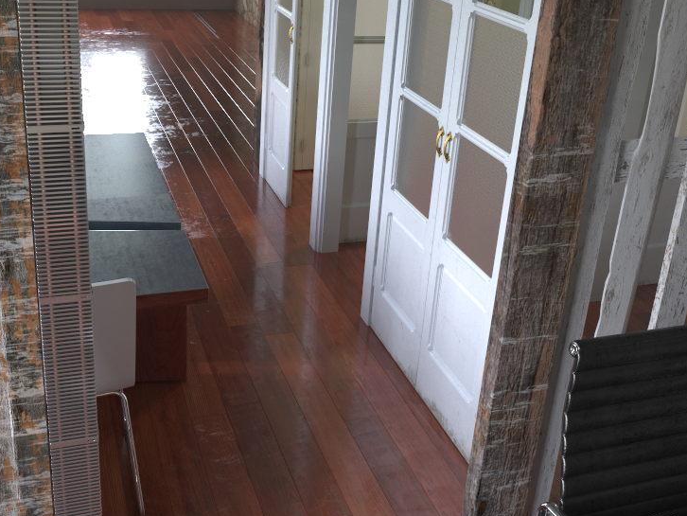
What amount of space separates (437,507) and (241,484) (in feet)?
2.23

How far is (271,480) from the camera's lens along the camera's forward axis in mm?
3006

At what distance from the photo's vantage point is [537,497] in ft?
8.78

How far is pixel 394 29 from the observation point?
338cm

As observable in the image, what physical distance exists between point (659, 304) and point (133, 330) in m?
1.54

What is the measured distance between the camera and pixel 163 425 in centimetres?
323

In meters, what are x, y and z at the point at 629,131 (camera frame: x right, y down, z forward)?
(1.36, -0.60, 3.98)

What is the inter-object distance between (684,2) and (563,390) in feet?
3.71

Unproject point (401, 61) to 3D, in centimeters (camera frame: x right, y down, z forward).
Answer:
(24, -80, 337)

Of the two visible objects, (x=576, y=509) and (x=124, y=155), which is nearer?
(x=576, y=509)

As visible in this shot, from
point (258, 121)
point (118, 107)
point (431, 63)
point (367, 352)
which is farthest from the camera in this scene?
point (118, 107)

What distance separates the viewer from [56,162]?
1739 mm

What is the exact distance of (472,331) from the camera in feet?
10.0

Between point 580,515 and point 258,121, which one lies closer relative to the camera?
point 580,515

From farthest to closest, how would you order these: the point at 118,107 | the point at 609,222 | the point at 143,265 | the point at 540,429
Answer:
the point at 118,107
the point at 609,222
the point at 143,265
the point at 540,429

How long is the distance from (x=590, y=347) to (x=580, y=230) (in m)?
0.39

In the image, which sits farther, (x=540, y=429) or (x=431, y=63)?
(x=431, y=63)

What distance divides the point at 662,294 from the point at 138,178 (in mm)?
2255

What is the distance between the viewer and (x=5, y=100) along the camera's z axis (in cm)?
166

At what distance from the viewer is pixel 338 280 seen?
4.38 meters

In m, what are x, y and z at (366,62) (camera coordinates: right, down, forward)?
(0.12, -1.03, 4.37)

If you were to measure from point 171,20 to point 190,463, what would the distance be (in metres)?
8.36

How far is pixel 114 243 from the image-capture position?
3.10 meters
